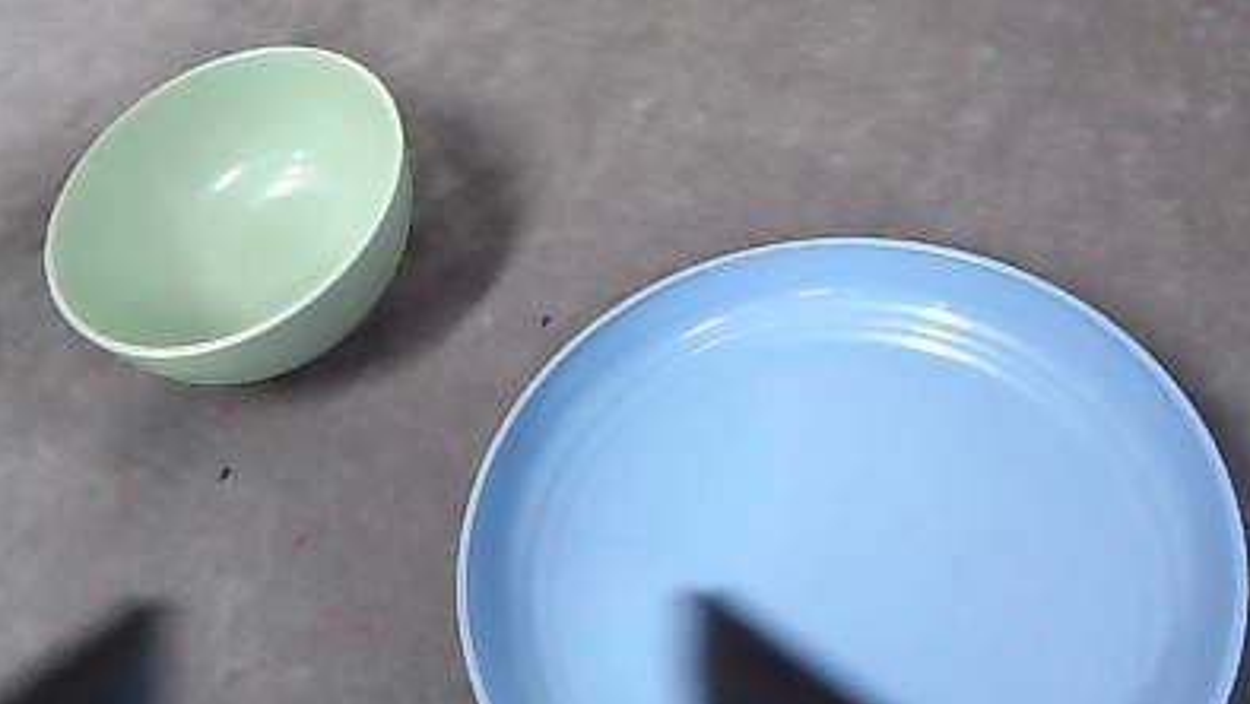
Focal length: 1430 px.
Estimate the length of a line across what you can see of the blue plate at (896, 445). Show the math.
Real size ≈ 19.8 cm
Edges: (464, 649), (1228, 490)
Apparent size = √((1228 - 464)² + (649 - 490)²) = 780 px
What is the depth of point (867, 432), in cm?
41.5
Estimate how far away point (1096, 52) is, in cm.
47.0
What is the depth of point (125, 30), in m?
0.657
